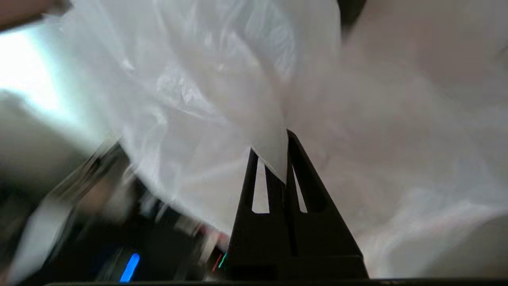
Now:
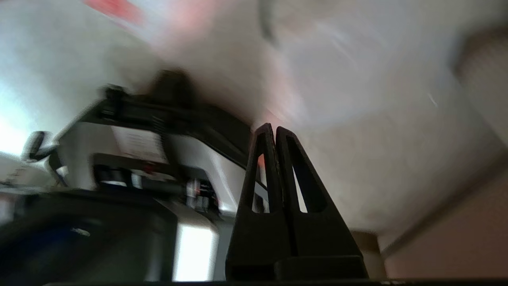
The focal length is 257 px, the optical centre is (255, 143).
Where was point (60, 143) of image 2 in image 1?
[112, 153]
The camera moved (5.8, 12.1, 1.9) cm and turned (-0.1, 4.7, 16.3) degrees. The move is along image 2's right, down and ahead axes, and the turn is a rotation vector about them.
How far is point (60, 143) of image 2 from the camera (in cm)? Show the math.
Same point in image 1: (112, 153)
Lens distortion: small
Corrected for the turn = (112, 153) rotated by (0.1, -4.7, -16.3) degrees = (92, 198)
Shift in y = 198 − 143 = 55 px
Pixels from centre = 198 − 143 = 55 px
Depth = (focal length × move down − pixels from centre × move ahead) / shift = (257 × 12.1 − 55 × 1.9) / 55 = (3109.7 − 104.5) / 55 = 3005.2 / 55 = 54.6 cm
